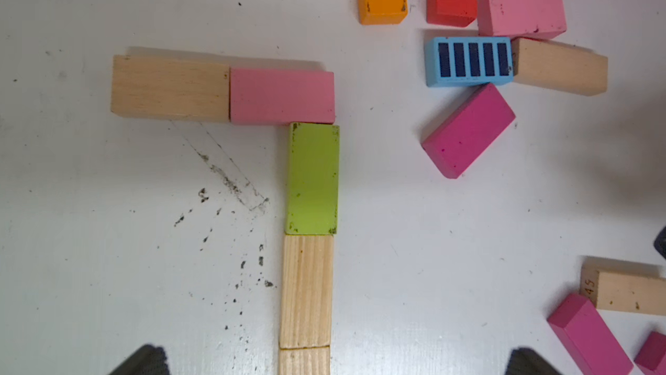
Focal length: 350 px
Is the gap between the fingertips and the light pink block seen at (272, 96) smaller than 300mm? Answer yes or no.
yes
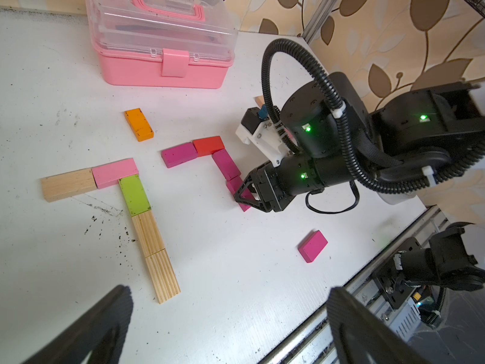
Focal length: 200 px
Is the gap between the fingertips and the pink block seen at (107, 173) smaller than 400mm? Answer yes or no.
yes
